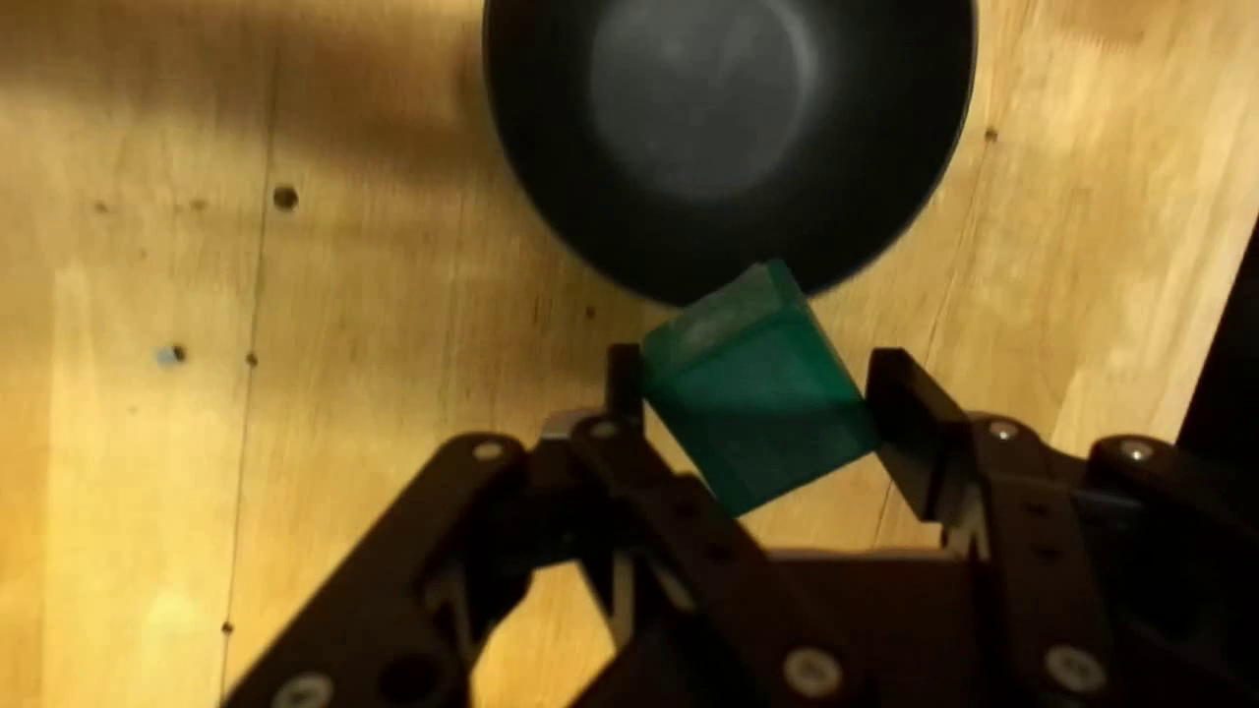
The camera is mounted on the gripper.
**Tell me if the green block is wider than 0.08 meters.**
No.

